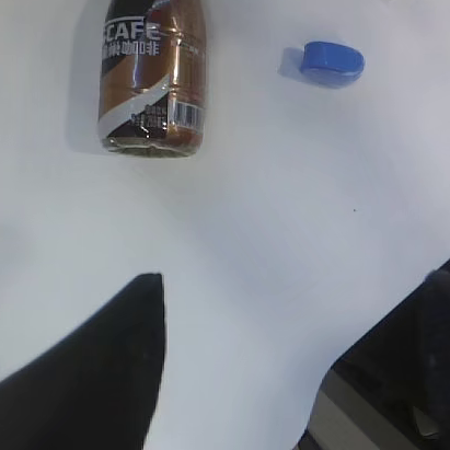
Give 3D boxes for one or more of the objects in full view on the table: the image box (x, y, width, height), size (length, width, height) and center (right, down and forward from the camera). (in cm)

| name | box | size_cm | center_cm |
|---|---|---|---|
| blue bottle cap | [300, 42, 65, 46] | [3.6, 2.1, 3.7] | [6.6, -10.2, 33.8] |

